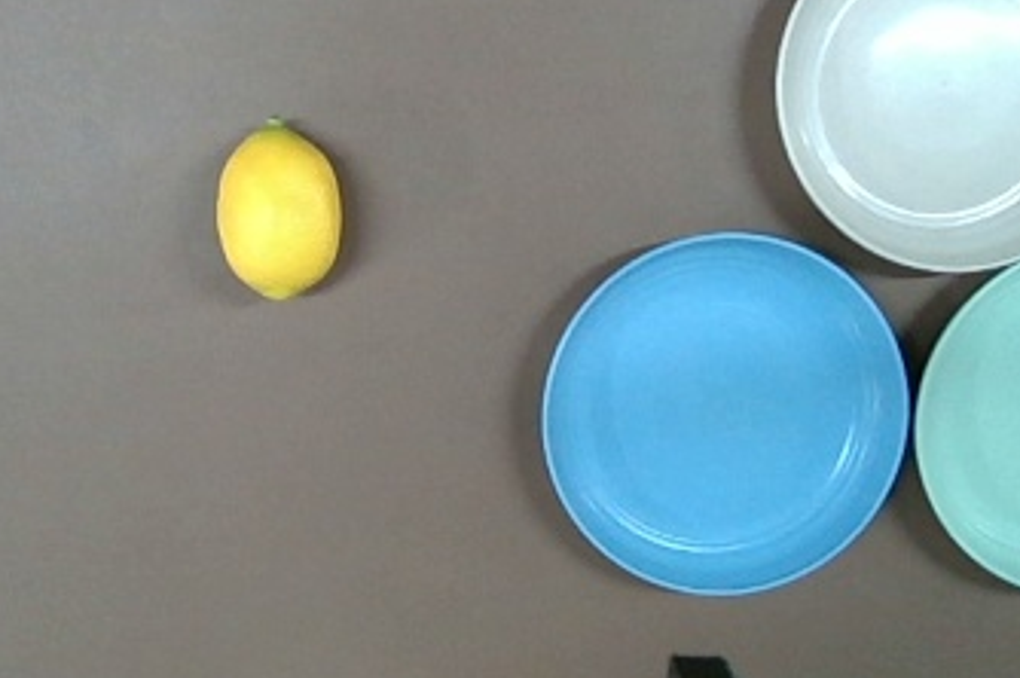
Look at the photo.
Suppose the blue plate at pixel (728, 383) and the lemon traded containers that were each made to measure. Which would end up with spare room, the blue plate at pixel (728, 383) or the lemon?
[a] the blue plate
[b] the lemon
b
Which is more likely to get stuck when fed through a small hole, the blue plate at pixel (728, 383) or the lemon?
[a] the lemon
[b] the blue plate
b
